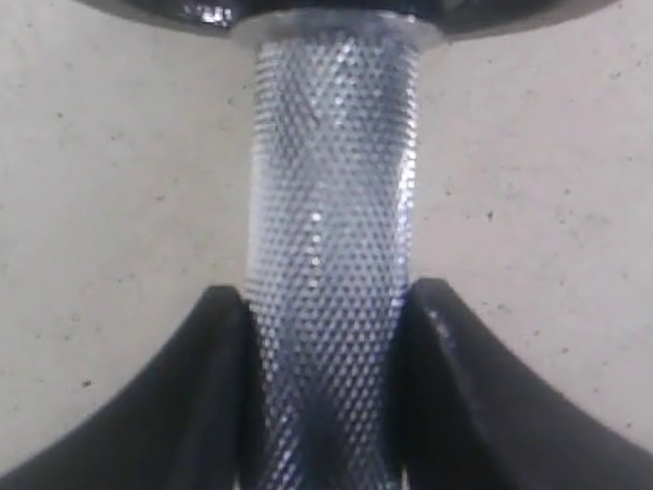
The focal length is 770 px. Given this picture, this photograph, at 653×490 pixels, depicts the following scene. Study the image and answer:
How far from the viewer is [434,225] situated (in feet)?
0.573

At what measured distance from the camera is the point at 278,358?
0.353 feet

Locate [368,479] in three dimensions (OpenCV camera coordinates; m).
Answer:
(0.006, 0.032, 0.108)

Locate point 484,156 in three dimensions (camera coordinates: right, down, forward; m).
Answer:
(0.036, -0.020, 0.175)

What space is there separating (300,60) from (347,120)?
0.011 m

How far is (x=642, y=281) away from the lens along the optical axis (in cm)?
17.6

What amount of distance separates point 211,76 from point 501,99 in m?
0.067

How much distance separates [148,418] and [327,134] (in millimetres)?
44

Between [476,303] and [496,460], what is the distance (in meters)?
0.099

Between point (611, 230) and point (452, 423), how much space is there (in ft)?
0.329

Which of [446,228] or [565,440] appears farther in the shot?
[446,228]

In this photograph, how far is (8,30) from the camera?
0.568 feet

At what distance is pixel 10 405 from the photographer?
0.564 ft

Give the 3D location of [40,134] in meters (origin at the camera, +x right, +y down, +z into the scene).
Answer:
(-0.065, -0.025, 0.173)

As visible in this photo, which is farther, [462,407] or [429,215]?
[429,215]

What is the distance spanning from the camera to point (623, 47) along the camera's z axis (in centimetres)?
17.6

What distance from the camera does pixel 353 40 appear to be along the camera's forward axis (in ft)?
0.340

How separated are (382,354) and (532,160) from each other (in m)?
0.085

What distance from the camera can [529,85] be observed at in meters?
0.175

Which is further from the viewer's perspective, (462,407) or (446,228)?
(446,228)

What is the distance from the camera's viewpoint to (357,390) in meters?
0.107
